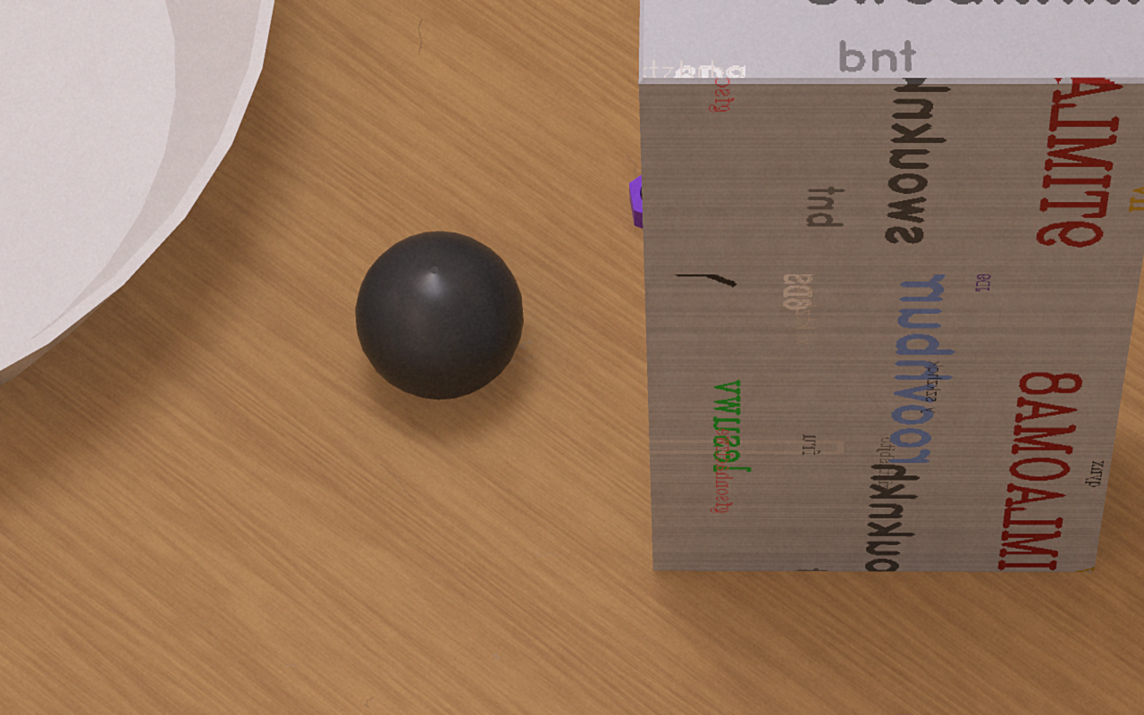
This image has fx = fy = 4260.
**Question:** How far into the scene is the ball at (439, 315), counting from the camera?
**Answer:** 92 cm

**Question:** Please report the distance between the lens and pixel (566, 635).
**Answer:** 91 cm

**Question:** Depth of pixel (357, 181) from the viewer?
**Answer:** 97 cm

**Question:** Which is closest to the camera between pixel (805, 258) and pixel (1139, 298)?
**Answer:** Pixel (805, 258)

